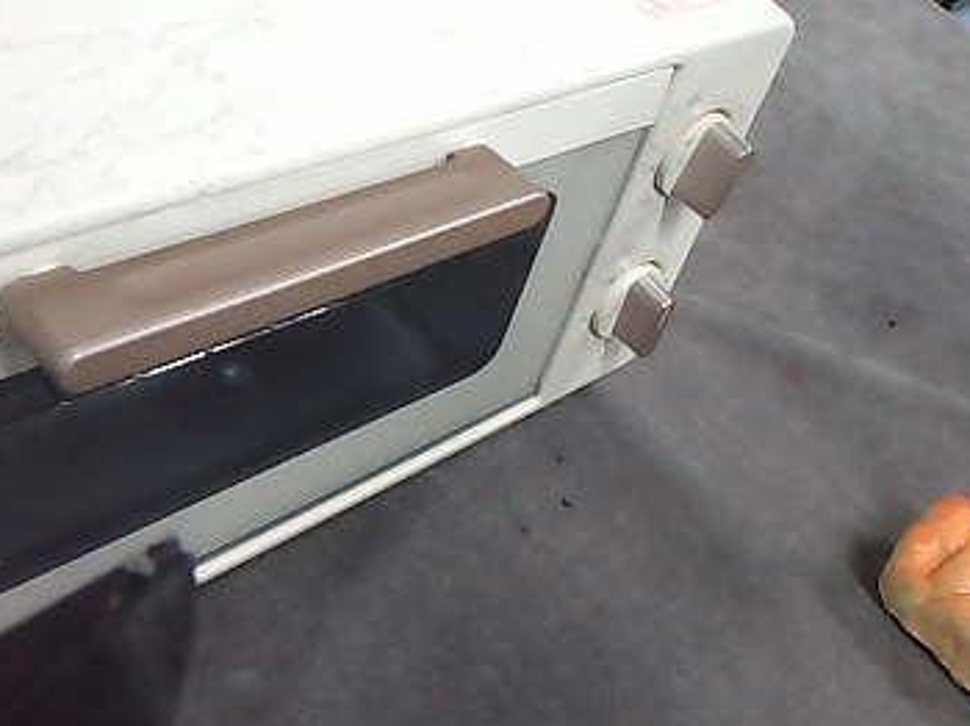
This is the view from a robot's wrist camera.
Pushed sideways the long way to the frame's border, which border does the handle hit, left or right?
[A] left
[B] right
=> [B]
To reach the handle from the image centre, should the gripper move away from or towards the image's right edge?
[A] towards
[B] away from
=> [B]
